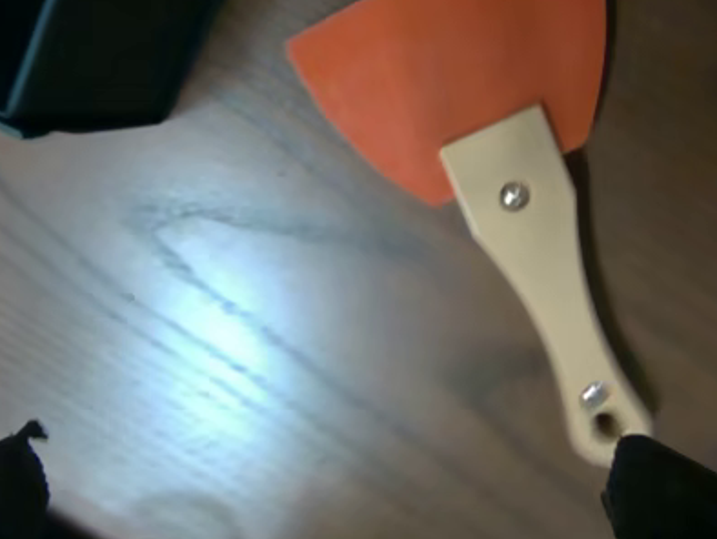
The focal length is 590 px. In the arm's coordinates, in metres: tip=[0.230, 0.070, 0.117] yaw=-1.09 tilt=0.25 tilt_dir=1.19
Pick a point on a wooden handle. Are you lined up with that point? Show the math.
Wooden handle: pixel (504, 162)
Where the gripper would land: (380, 279)
Gap right in the picture ≈ 0.040 m
Gap up in the picture ≈ 0.044 m
Picture right, in the arm's axes = (cos(yaw), sin(yaw)) = (cos(-1.09), sin(-1.09)) = (0.462, -0.887)
Picture up, in the arm's axes = (-sin(yaw), cos(yaw)) = (0.887, 0.462)
Move = gap right × picture right + gap up × picture up = 0.040 × (0.462, -0.887) + 0.044 × (0.887, 0.462) = (0.058, -0.015) m
Goal = tip + move = (0.230, 0.070) + (0.058, -0.015) = (0.288, 0.055) m
Distance to move = √(0.058² + (-0.015)²) = 0.060 m
Lined up (within 0.02 m)? 0.060 ≥ 0.02, so no
